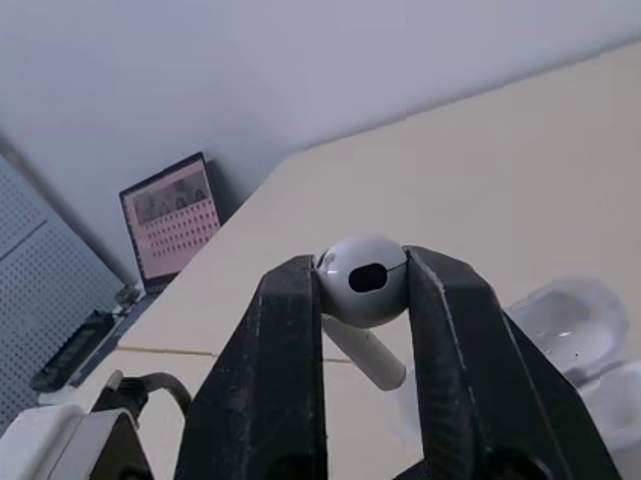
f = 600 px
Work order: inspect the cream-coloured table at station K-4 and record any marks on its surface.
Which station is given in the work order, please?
Station K-4
The white earbud at (x=359, y=274) is how far from the surface at (x=126, y=212)? [inches]
I'd say 39.9 in.
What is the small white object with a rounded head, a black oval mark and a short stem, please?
It is a wireless earbud.
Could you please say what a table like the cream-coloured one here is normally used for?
It is normally used as a flat surface to place things on or work at.
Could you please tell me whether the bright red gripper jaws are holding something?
Yes, they are holding something, but the jaws are black rather than bright red.
